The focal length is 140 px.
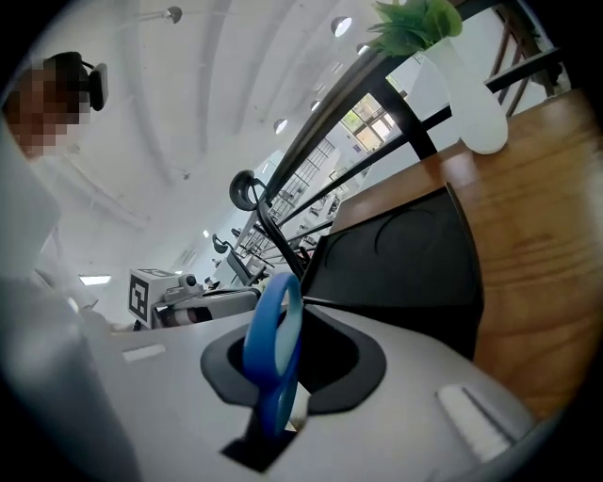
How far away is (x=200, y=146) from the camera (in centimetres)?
330.1

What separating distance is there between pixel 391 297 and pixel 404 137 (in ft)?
1.420

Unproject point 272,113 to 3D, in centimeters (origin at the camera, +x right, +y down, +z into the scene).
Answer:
(-105.4, -492.3, 462.9)

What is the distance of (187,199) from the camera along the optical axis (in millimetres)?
3824

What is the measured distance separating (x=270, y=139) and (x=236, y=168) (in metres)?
1.956

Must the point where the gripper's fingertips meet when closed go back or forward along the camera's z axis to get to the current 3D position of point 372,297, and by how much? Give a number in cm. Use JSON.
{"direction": "forward", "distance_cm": 3.7}

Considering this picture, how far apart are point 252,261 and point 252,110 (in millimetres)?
5126

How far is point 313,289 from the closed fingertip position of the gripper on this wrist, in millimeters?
146

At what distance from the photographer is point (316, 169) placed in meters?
6.310

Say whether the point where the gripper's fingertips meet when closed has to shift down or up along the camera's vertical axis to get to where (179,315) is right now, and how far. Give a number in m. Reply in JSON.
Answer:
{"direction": "down", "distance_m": 0.045}

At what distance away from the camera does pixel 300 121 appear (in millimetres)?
5492

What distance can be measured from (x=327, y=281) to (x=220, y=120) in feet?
16.682

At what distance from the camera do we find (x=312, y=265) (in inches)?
10.72

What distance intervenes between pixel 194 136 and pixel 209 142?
29.76 inches

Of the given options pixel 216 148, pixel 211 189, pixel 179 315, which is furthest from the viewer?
pixel 211 189

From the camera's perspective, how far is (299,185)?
6208mm

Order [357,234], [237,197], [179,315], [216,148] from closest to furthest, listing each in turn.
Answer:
[179,315]
[357,234]
[237,197]
[216,148]

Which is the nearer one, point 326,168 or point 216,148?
point 216,148

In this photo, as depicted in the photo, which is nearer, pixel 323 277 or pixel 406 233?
pixel 406 233

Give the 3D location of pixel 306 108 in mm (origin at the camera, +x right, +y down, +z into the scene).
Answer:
(342, -5729, 5143)

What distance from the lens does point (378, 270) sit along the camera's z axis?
15.8cm

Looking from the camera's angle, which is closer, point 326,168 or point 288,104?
point 288,104

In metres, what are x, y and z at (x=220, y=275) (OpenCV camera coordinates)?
(-1.015, 0.506, 1.662)

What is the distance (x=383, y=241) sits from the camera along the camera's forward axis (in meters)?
0.174

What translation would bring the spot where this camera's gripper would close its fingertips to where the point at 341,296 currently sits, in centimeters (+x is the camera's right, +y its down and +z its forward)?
(6.5, 3.0, 7.7)

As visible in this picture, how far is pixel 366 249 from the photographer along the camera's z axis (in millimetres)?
193

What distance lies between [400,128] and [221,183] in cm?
571.3
